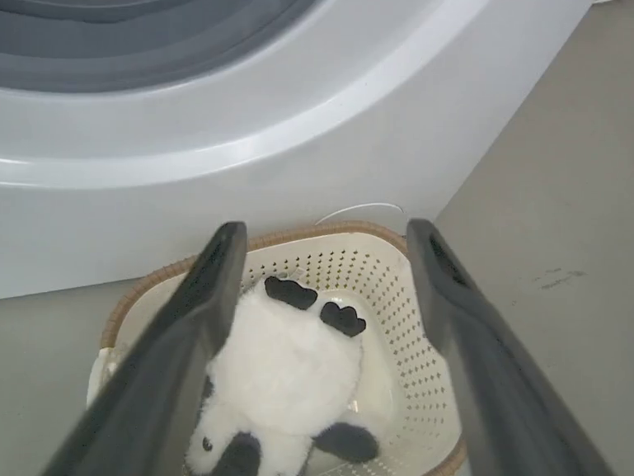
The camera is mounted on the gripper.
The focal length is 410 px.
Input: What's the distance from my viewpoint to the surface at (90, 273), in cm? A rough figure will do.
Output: About 45 cm.
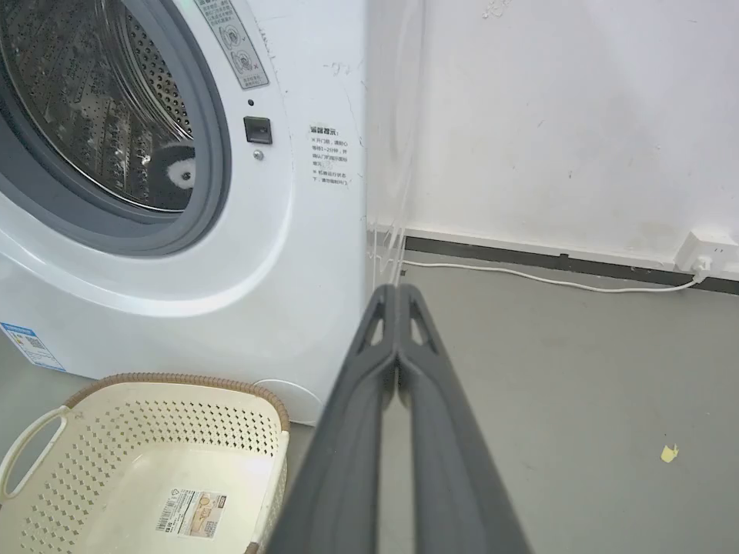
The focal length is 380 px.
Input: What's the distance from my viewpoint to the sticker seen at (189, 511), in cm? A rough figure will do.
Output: About 52 cm.
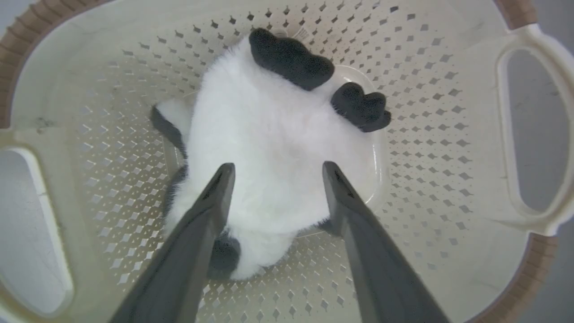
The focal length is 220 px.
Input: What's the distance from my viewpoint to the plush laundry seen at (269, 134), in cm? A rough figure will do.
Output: About 14 cm.
